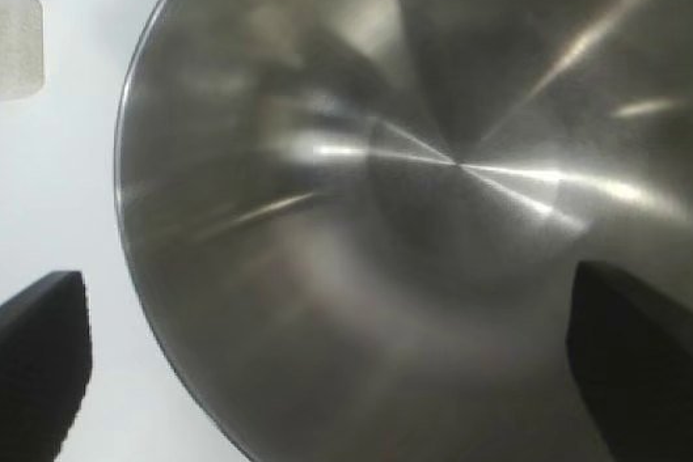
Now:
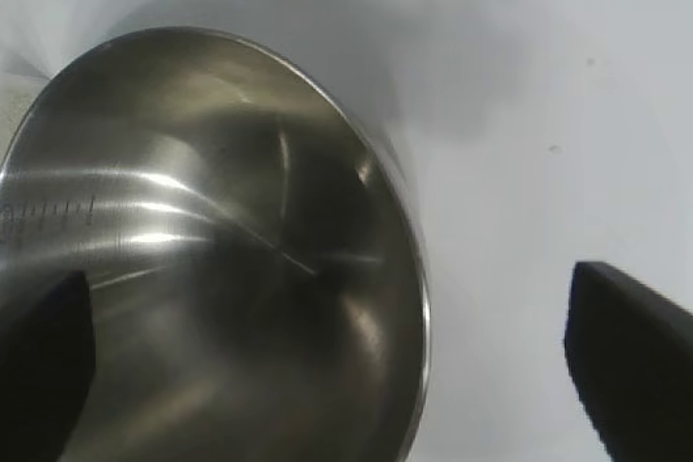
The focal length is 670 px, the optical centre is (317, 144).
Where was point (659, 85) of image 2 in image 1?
out of view
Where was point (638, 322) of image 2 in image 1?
on the gripper
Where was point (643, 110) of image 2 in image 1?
out of view
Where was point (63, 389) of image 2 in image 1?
on the gripper
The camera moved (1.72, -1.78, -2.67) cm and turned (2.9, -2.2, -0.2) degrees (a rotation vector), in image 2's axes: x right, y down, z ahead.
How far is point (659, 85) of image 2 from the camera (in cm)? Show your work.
Same point in image 1: out of view, so can't triangulate
Estimated depth ≈ 23.5 cm
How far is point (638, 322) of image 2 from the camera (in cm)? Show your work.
Same point in image 1: it moves with the camera, so can't triangulate
Estimated depth ≈ 9.8 cm
